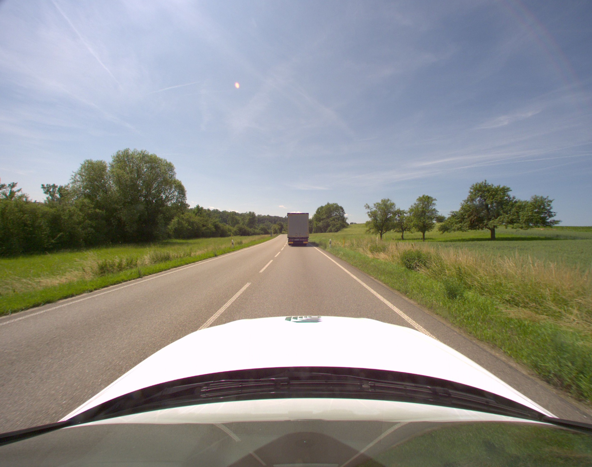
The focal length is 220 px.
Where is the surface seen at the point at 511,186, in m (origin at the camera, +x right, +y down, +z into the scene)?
(25.91, -5.48, 27.12)

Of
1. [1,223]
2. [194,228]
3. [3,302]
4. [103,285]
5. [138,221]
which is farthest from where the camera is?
[194,228]

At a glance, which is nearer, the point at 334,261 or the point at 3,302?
the point at 3,302

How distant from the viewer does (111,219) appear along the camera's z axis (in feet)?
96.5

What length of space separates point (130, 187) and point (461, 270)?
127ft

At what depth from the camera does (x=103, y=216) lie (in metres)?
32.2

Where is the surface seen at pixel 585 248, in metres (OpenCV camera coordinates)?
(19.21, 1.11, 14.90)

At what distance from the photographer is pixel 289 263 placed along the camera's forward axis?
11.6m

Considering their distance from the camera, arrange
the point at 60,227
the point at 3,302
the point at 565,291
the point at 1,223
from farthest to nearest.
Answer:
the point at 60,227, the point at 1,223, the point at 3,302, the point at 565,291

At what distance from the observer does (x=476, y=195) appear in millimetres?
27186

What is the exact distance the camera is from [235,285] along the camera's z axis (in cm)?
662

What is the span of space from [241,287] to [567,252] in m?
20.7

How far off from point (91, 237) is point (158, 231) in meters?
8.38

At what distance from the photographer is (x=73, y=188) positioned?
28.4 m

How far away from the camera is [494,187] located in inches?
1034

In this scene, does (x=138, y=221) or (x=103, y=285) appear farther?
(x=138, y=221)

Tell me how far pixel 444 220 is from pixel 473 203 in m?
4.05

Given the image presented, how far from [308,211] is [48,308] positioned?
2241cm

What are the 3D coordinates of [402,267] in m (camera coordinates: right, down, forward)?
(3.86, 1.32, 8.36)

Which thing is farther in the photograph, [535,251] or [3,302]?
[535,251]

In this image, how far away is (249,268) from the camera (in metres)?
9.91

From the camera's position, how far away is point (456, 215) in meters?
29.9

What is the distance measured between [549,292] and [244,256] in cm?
1372
